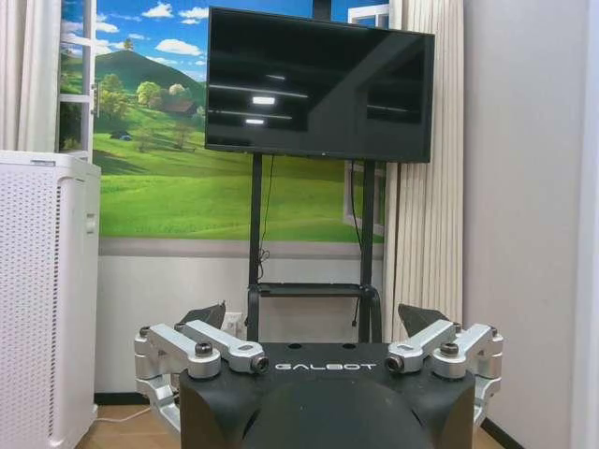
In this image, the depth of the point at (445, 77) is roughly 1.68 meters.
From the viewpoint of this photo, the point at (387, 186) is 1.70 meters away.
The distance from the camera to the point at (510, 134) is 1.45 meters.
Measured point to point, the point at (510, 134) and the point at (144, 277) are 1.67 meters apart.
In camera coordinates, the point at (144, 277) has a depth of 1.66 meters.
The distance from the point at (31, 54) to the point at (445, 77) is 1.76 meters.
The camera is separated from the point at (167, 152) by 1.66 meters.
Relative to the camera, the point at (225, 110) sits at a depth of 1.43 meters.
